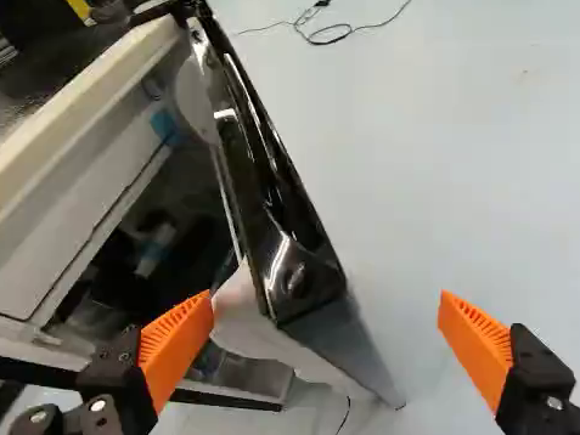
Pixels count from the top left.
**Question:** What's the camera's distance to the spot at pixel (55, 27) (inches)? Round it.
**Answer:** 128 in.

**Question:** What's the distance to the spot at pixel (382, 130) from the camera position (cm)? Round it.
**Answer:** 134 cm.

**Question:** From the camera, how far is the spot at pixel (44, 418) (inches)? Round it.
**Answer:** 4 in.

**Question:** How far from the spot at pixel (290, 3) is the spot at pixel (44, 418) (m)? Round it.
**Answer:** 3.33 m.

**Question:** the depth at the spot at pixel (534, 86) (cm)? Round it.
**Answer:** 120 cm.

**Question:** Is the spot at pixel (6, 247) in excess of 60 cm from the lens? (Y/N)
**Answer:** N.

